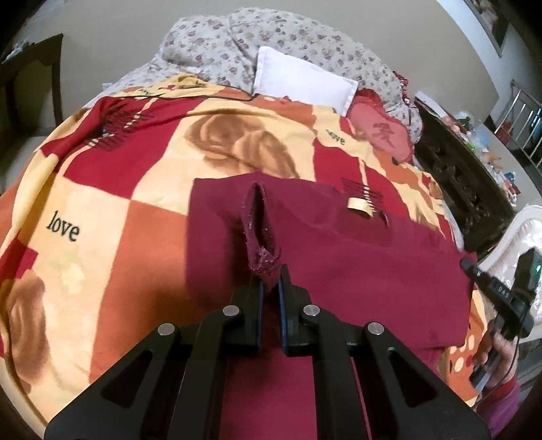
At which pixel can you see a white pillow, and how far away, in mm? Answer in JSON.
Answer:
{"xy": [301, 81], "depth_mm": 616}

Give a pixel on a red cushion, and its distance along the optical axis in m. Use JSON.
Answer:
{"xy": [382, 135], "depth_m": 0.728}

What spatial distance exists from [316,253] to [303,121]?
347 mm

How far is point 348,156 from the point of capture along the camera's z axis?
1.425 ft

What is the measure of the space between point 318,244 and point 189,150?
204mm

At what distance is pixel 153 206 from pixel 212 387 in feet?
0.61

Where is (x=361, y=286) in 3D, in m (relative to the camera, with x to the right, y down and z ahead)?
(0.089, 0.062, 0.179)

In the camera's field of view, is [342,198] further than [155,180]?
Yes

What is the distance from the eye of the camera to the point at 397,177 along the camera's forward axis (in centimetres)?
50.6

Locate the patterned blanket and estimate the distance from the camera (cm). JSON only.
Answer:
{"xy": [101, 216], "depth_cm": 16.6}

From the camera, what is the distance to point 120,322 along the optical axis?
0.13 metres

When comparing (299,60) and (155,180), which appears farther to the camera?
(299,60)

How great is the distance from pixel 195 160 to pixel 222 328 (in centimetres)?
22.7

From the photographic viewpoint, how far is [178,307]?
16.3 cm

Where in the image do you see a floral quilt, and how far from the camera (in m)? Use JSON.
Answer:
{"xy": [257, 44], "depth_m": 0.577}

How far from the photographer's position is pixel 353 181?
1.340ft

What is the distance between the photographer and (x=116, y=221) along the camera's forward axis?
0.17 m

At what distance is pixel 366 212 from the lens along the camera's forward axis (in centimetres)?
27.5

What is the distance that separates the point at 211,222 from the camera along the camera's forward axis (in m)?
0.18

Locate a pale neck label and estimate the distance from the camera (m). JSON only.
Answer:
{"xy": [358, 205], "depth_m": 0.277}

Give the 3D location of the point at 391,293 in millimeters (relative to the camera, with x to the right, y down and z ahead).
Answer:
(127, 74, 180)
